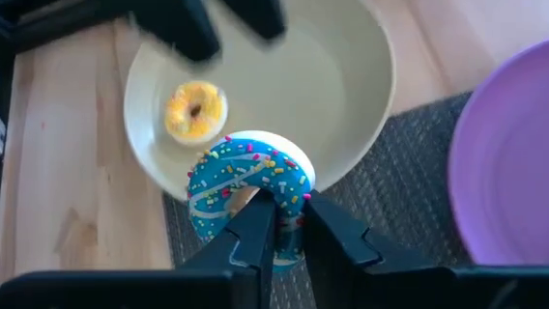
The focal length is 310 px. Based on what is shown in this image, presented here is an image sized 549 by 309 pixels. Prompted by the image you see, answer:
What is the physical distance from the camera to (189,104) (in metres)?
0.231

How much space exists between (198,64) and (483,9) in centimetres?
24.0

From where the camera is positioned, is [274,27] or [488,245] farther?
[488,245]

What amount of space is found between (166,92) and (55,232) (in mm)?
141

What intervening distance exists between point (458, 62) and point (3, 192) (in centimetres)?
37.9

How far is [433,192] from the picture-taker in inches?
7.86

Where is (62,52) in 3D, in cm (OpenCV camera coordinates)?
(-21.0, -10.1, 30.2)

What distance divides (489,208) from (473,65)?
10.1 centimetres

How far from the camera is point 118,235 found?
230 mm

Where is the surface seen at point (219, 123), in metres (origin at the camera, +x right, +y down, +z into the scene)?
(-0.039, -0.022, 0.224)

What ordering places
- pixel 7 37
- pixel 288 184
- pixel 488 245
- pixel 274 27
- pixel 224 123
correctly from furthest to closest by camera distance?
1. pixel 7 37
2. pixel 224 123
3. pixel 488 245
4. pixel 274 27
5. pixel 288 184

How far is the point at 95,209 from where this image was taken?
0.790ft

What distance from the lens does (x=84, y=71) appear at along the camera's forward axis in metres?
0.288

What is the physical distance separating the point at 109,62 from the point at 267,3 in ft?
0.753

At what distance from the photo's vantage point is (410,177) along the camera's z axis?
0.205 metres

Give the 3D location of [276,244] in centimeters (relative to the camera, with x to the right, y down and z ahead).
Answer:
(0.1, 2.8, 9.8)

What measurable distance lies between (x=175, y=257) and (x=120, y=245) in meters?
0.046

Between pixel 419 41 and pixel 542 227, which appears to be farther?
pixel 419 41

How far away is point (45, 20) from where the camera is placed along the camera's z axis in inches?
11.73

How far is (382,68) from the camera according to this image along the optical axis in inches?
8.43

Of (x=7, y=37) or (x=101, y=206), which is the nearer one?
(x=101, y=206)

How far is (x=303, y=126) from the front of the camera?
0.738 ft

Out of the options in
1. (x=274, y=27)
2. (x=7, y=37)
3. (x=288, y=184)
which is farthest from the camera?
(x=7, y=37)
